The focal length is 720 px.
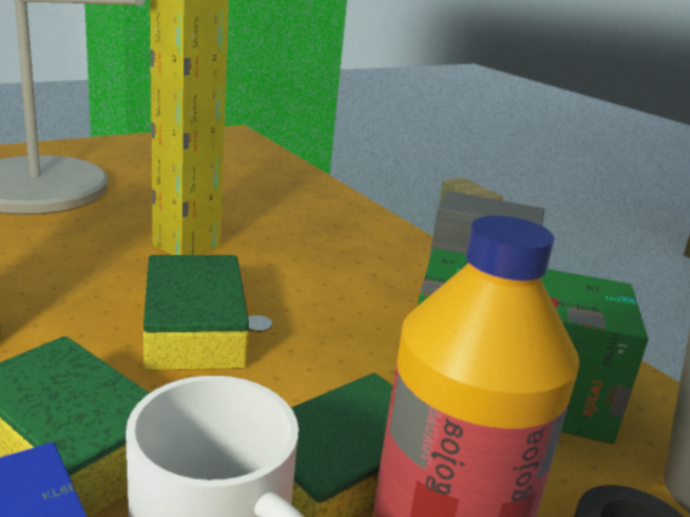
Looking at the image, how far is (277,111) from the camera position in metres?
2.17

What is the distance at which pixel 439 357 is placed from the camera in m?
0.27

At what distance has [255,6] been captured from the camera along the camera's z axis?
2.00m

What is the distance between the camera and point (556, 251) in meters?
2.78

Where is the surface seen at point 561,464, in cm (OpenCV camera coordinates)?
(11.6, 11.1, 40.1)

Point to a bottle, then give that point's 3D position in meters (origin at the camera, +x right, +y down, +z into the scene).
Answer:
(478, 396), at (0.047, 0.050, 0.264)

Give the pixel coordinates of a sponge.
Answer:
(61, 413)

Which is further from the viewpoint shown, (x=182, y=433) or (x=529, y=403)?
(x=182, y=433)

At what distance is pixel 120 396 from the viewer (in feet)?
1.15

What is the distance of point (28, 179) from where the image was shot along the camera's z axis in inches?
26.07

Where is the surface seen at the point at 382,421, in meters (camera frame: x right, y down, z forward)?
(0.019, 0.083, 0.372)

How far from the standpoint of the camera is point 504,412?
0.27m

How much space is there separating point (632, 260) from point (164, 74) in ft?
8.40

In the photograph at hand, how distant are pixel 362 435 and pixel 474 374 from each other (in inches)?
4.46

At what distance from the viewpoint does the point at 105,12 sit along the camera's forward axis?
192.7cm

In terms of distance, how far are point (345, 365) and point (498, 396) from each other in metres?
0.21

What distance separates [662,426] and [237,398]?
0.893ft
